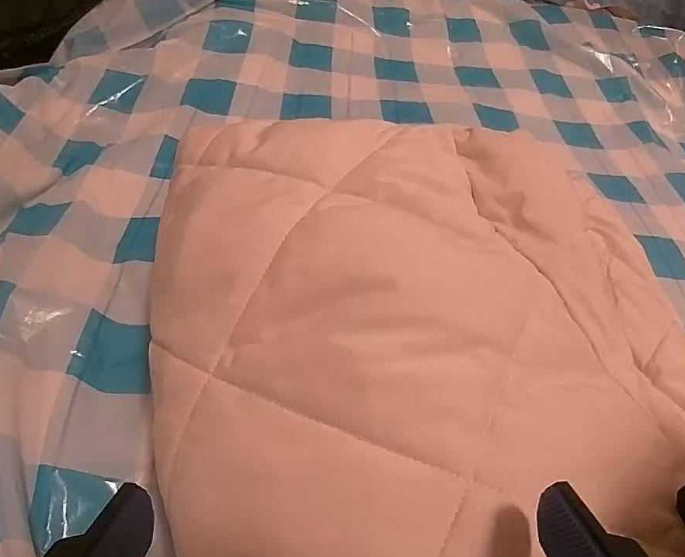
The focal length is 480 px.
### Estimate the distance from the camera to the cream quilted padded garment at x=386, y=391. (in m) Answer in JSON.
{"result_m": 0.143}

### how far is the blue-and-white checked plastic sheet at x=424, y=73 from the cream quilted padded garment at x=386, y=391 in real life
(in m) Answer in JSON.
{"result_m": 0.557}

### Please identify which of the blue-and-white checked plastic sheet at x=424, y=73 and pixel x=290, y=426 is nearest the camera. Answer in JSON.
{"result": "pixel x=290, y=426"}

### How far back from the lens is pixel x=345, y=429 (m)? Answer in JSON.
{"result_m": 0.139}

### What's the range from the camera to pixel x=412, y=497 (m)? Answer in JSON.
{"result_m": 0.123}

